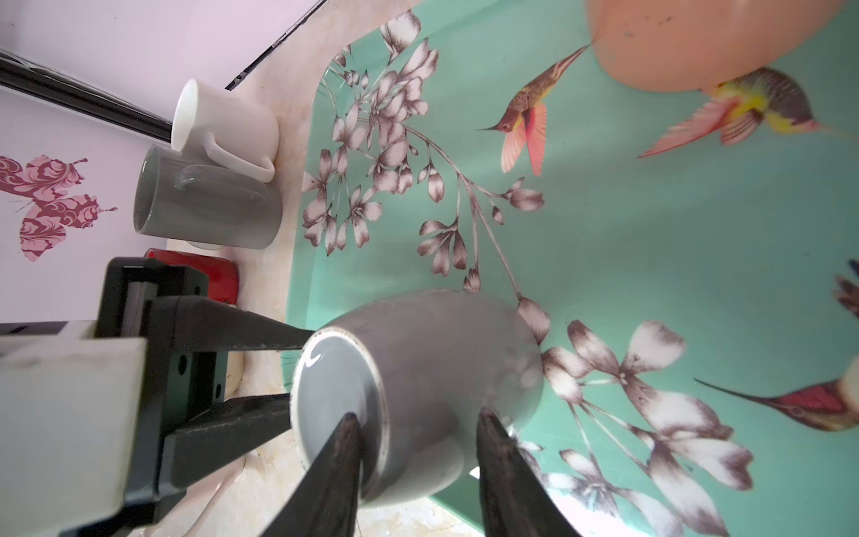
The hand-frame displacement from the fingertips to the handle at pixel (216, 151) is 0.208m to the left, 0.041m up and 0.254m forward.
The hand-frame displacement from the fingertips to the dark grey mug at pixel (198, 202) is 0.211m to the left, 0.004m up and 0.213m forward.
To be in line with the red mug at pixel (222, 271), the fingertips should slide 0.253m to the left.
Projected onto the approach axis, the distance from the fingertips to the red mug at pixel (222, 271) comes to 0.271m.
